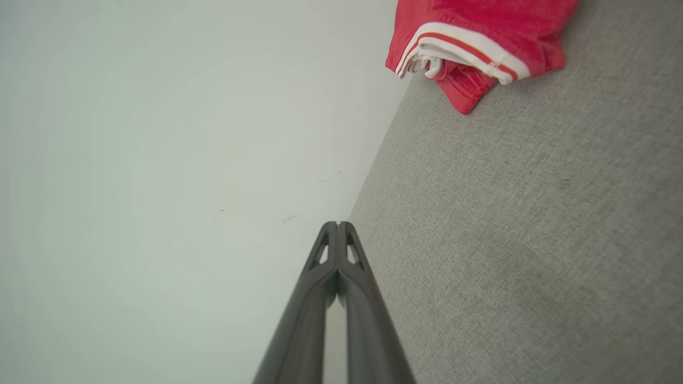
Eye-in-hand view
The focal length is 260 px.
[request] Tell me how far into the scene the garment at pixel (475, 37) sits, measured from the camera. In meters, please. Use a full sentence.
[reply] In camera coordinates, the garment at pixel (475, 37) has a depth of 0.142 m.
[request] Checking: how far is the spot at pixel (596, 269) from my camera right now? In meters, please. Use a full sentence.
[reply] From where the picture was taken, the spot at pixel (596, 269) is about 0.110 m away.
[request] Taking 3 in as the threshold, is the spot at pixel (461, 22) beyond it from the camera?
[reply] yes
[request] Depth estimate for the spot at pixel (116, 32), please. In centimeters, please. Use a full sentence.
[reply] The spot at pixel (116, 32) sits 35.8 cm from the camera.
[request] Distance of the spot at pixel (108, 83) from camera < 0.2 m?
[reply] no
